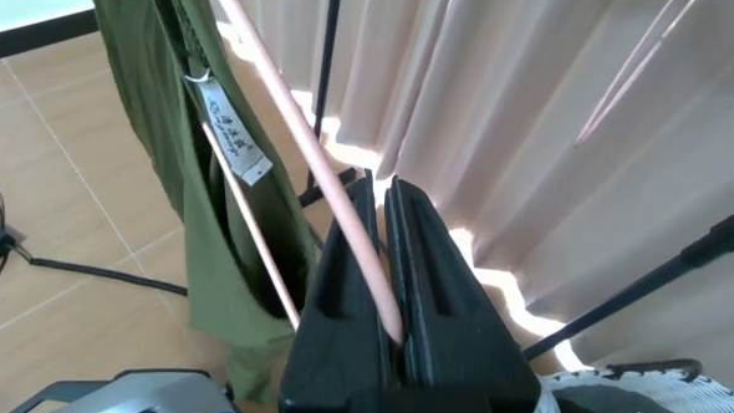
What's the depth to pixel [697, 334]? Its depth is about 80 cm.
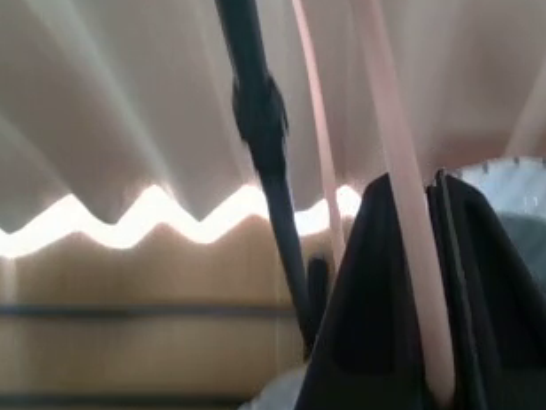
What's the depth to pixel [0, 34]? Its depth is about 69 cm.
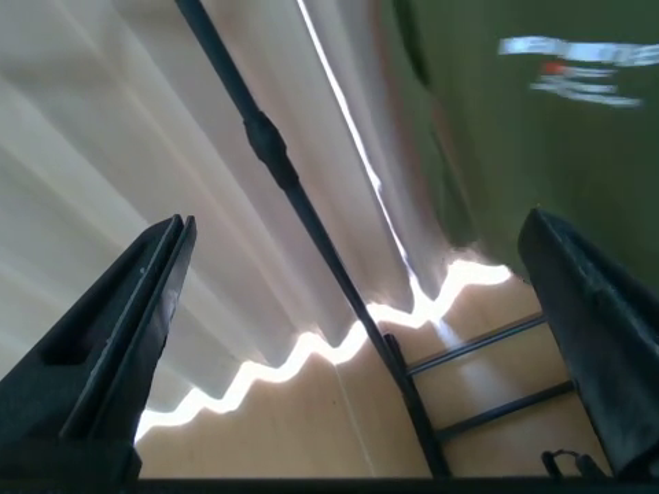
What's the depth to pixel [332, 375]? Its depth is about 114 cm.
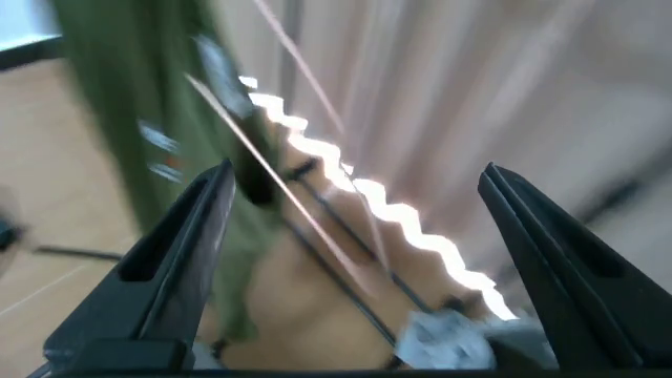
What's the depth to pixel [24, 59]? Its depth is about 149 cm.
